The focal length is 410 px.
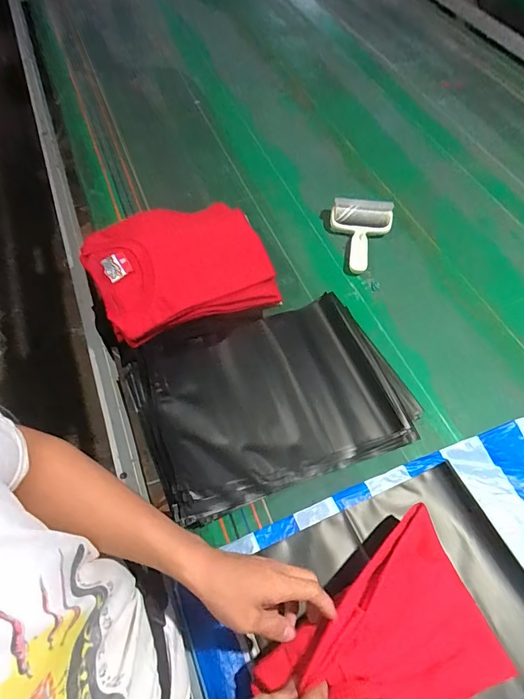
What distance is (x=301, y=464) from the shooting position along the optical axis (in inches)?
22.68

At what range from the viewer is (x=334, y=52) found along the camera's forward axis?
49.26 inches

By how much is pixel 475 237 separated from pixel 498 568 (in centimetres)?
59.1

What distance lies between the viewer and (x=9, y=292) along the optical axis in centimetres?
176.1

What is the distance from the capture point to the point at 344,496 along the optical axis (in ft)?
1.818

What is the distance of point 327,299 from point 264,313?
4.47 inches

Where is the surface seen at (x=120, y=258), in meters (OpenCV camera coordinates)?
(-0.218, -0.139, 0.635)

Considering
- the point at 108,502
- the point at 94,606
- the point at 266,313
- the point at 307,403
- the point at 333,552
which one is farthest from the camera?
the point at 266,313

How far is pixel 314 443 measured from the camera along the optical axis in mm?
589

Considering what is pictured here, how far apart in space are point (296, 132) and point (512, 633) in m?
1.259

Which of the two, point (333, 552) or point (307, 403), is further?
point (307, 403)

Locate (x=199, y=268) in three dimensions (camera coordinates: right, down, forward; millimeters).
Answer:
(-101, -129, 662)

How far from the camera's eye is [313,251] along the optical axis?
2.617ft

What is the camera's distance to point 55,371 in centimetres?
164.7

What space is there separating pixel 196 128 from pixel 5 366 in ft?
4.015

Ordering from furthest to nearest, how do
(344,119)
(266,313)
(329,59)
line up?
(329,59) > (344,119) > (266,313)

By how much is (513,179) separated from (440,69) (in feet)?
1.398

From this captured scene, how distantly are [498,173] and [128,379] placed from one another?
0.888 metres

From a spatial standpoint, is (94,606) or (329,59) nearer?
(94,606)

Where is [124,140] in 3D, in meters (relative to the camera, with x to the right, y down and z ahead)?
(-0.390, -0.591, 1.186)

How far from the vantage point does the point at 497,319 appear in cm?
71.6

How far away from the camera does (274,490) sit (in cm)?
56.3
